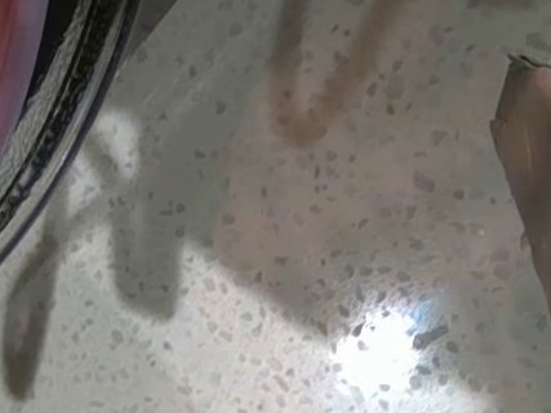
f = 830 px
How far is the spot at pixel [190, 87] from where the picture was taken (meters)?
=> Close to 0.193 meters.
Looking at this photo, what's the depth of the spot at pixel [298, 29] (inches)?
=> Looks like 7.3 inches.
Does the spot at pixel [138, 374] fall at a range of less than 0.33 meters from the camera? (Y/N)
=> Y
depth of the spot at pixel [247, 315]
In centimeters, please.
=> I'd say 21.1 centimeters.
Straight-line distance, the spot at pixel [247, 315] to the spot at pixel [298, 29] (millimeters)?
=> Close to 72 millimeters.
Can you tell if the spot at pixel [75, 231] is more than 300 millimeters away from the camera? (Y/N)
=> N
